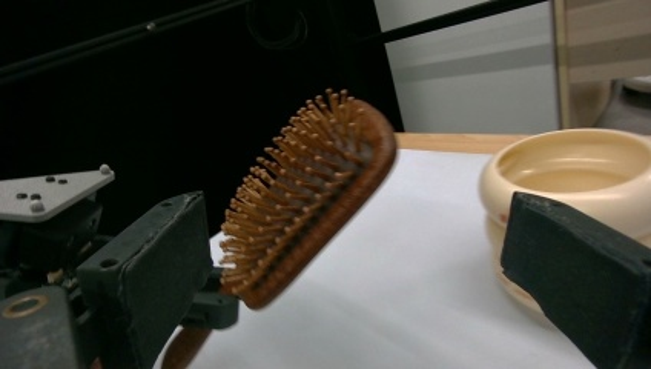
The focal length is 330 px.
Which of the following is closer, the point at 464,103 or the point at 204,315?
the point at 204,315

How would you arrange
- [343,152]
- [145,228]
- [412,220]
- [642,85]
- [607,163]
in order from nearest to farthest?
[145,228] < [343,152] < [607,163] < [412,220] < [642,85]

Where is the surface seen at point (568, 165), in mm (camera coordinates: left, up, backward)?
(-166, 13, -224)

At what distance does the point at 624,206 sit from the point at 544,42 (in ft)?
4.275

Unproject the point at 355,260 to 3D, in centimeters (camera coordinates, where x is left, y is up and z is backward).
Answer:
(-3.2, -7.9, -34.5)

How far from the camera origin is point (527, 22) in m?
1.182

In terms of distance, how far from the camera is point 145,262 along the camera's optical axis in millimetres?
67

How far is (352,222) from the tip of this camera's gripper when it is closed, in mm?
301

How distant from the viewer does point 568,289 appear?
0.074 meters

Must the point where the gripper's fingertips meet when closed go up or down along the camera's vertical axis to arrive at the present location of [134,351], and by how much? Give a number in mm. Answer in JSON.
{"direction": "down", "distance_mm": 25}

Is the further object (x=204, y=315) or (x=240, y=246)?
(x=204, y=315)

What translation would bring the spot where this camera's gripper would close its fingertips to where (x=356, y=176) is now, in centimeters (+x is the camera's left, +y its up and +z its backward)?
(-0.6, 1.0, -4.0)

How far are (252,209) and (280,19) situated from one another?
1.417 m

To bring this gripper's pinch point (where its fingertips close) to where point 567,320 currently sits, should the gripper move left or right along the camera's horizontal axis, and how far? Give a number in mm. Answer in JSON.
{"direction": "right", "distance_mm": 47}

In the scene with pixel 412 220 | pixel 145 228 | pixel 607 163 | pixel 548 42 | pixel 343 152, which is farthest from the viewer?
pixel 548 42

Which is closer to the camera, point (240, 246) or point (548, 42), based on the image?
point (240, 246)

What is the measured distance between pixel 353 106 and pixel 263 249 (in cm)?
8.8

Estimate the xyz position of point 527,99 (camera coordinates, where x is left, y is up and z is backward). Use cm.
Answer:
(-80.6, 33.7, -131.7)

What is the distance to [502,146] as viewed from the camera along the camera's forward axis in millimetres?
457

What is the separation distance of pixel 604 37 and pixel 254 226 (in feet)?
4.606

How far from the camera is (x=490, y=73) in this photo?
136.0cm

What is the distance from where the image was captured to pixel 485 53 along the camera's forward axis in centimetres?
133.3

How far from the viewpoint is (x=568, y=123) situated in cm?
130.2

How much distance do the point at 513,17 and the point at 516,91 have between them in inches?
10.98

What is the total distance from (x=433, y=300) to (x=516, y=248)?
198mm

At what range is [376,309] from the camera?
0.921 feet

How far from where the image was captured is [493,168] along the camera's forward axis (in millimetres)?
223
